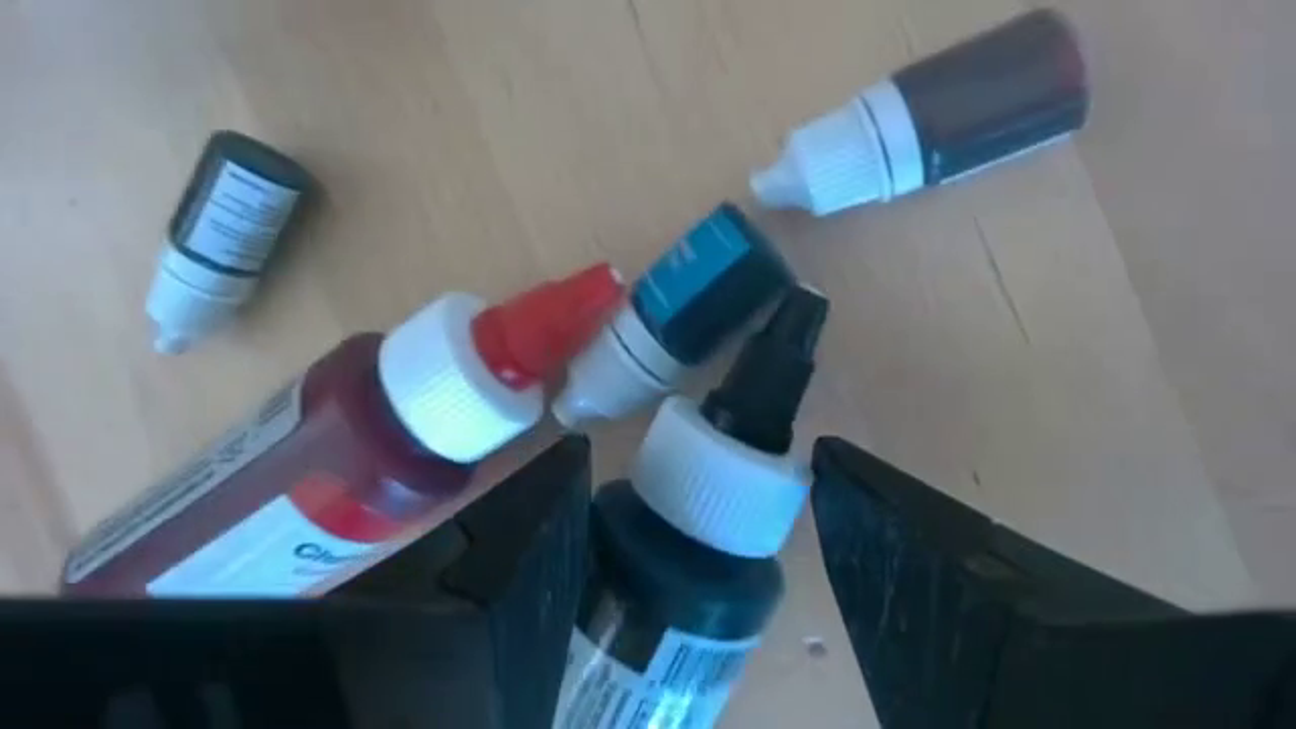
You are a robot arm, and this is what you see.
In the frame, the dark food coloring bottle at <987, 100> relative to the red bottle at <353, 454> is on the right.
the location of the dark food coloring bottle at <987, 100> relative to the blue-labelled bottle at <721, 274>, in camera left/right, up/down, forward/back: 4 centimeters right, 2 centimeters up and 0 centimeters back
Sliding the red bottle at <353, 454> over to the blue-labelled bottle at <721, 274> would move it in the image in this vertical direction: up.
